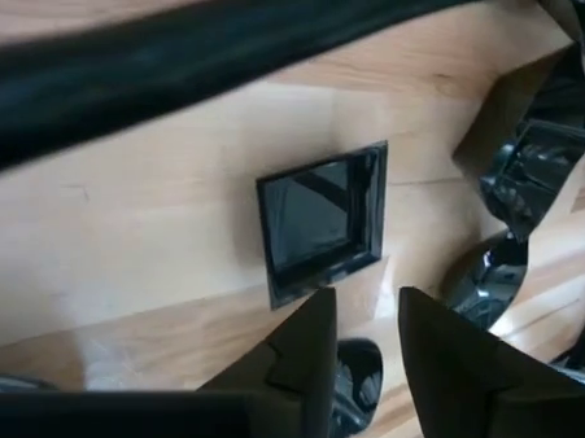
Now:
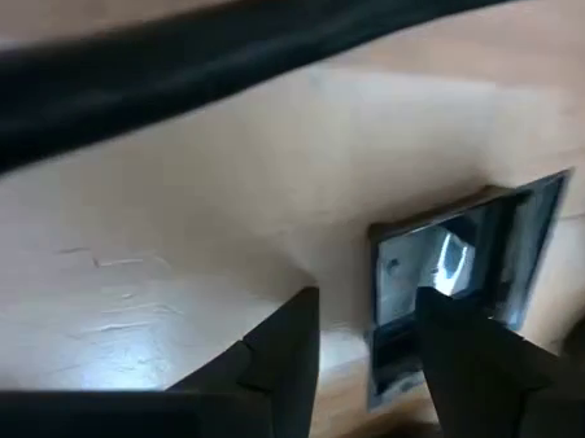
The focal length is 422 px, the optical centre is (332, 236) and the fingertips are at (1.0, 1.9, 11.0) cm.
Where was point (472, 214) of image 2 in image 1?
[333, 173]
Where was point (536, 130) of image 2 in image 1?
[372, 118]
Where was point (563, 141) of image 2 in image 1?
[395, 127]
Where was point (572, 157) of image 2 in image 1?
[404, 138]
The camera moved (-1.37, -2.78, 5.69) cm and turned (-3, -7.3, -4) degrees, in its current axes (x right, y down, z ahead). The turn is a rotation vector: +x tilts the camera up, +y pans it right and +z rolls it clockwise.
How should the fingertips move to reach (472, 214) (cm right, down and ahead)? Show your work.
In image 1: (333, 173)
Lens distortion: small
With the camera's turn undone = (333, 173) rotated by (3, 7.3, 4) degrees = (393, 152)
Parallax in x = 393 - 472 = -79 px
Pixels from centre = 393 - 332 = 61 px
Depth = (focal length * move right - pixels from centre * move ahead) / parallax = (422 * (-1.37) - 61 * 5.69) / (-79) = (-578.14 - 347.09) / (-79) = -925.23 / (-79) = 11.7 cm
Right of the camera = (x - centre x) * depth / focal length = (472 - 332) * 11.7 / 422 = 3.9 cm
Down from the camera = (y - centre y) * depth / focal length = (214 - 236) * 11.7 / 422 = -0.6 cm
Offset = (right, down, depth) - fingertips = (3.9, -0.6, 11.7) - (1.0, 1.9, 11.0) = (2.9, -2.5, 0.7) cm
Between the fingers? no
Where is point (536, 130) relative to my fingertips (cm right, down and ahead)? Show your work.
In image 1: (372, 118)
Lens distortion: small
With the camera's turn undone = (372, 118) rotated by (3, 7.3, 4) degrees = (438, 96)
Parallax in x = 438 - 536 = -98 px
Pixels from centre = 438 - 332 = 106 px
Depth = (focal length * move right - pixels from centre * move ahead) / parallax = (422 * (-1.37) - 106 * 5.69) / (-98) = (-578.14 - 603.14) / (-98) = -1181.28 / (-98) = 12.1 cm
Right of the camera = (x - centre x) * depth / focal length = (536 - 332) * 12.1 / 422 = 5.8 cm
Down from the camera = (y - centre y) * depth / focal length = (130 - 236) * 12.1 / 422 = -3.0 cm
Offset = (right, down, depth) - fingertips = (5.8, -3.0, 12.1) - (1.0, 1.9, 11.0) = (4.8, -4.9, 1.1) cm
Between the fingers? no
